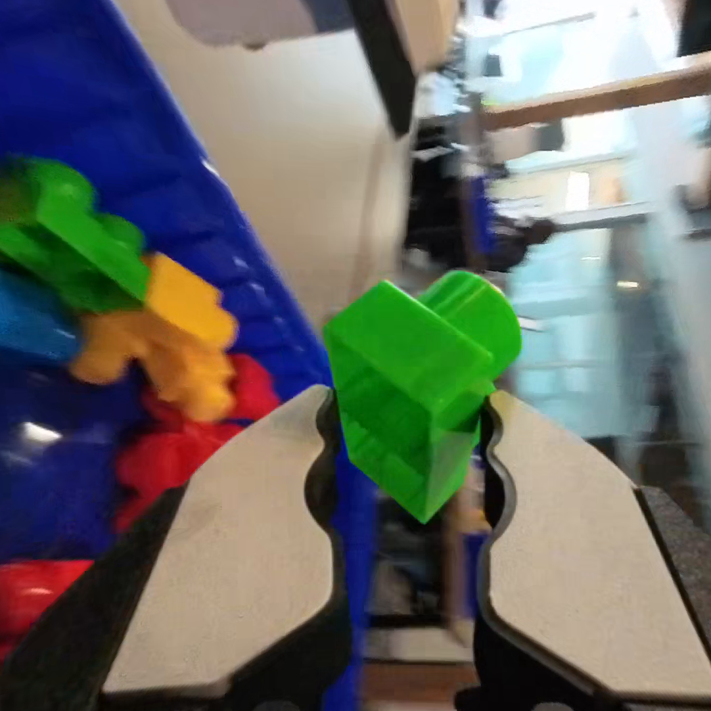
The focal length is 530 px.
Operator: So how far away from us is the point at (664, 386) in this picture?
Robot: 170.4 inches
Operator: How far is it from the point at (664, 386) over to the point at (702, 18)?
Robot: 117.0 inches
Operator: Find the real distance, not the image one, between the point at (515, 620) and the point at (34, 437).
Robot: 10.8 inches
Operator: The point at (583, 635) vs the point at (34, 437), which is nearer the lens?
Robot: The point at (583, 635)
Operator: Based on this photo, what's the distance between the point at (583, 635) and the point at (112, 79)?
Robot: 9.8 inches
